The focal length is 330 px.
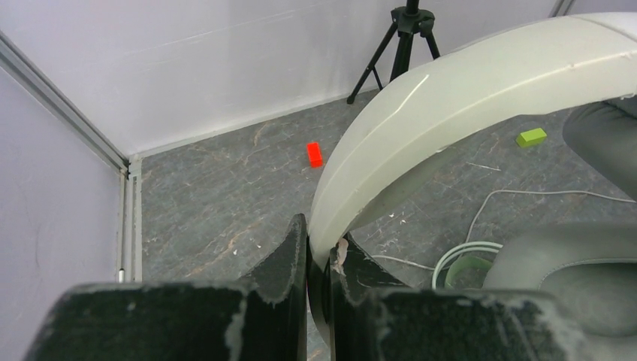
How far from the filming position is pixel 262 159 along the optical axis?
75.1cm

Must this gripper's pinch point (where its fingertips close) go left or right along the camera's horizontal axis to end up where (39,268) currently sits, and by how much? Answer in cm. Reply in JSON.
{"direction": "left", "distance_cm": 43.9}

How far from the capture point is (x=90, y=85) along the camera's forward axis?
643mm

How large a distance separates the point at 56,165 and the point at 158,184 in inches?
7.34

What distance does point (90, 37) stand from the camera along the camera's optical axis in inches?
22.74

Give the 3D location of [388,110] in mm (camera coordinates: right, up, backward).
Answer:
(18, 20, -91)

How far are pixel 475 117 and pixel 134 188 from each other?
82.6 centimetres

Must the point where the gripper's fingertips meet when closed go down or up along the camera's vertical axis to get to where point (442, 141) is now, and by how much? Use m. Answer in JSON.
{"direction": "up", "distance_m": 0.028}

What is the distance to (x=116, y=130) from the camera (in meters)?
0.741

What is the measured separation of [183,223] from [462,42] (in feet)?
2.667

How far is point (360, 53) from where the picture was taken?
782 mm

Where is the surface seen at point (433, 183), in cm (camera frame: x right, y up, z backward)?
(23.0, -0.3, -67.6)

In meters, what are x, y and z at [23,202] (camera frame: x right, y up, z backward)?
(-0.472, -0.033, -0.506)

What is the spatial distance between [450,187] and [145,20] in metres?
0.664

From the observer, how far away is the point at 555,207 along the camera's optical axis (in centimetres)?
62.3

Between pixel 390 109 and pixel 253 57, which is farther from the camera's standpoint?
pixel 253 57

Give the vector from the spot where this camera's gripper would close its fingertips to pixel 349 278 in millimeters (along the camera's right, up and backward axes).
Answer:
(8, -6, 69)

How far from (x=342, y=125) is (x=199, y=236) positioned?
409 mm

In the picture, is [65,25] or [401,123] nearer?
[401,123]

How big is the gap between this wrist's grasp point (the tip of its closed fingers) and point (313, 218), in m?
0.038

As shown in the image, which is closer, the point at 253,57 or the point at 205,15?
the point at 205,15

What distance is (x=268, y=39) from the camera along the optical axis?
683 mm

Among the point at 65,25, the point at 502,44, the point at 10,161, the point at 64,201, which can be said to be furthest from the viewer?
the point at 64,201

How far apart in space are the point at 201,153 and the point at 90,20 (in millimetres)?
325

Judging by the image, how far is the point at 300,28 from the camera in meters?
0.687

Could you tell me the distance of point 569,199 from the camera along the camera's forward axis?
63.0 cm

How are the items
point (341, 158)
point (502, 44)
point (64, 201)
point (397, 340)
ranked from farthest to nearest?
point (64, 201) > point (341, 158) > point (502, 44) > point (397, 340)
